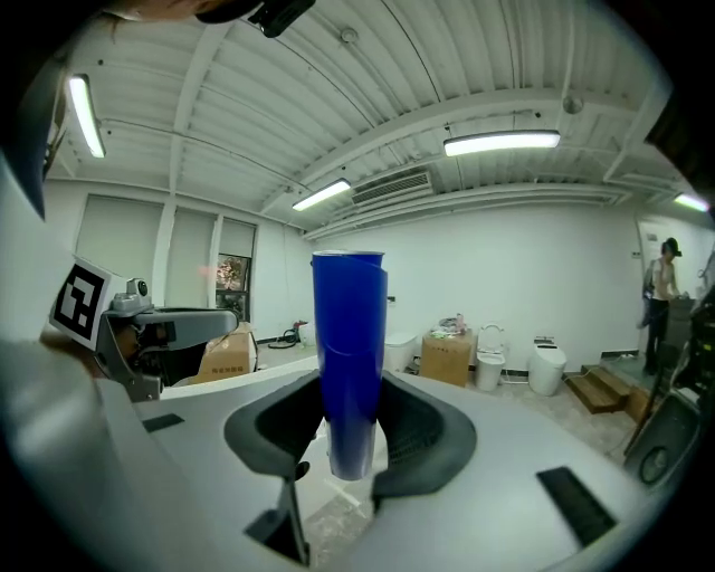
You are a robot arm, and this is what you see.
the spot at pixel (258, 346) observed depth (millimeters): 2872
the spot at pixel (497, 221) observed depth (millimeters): 1911
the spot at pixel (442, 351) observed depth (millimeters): 1655
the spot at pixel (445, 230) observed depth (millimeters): 2379
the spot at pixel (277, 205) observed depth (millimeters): 2915
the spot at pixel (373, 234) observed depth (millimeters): 3158
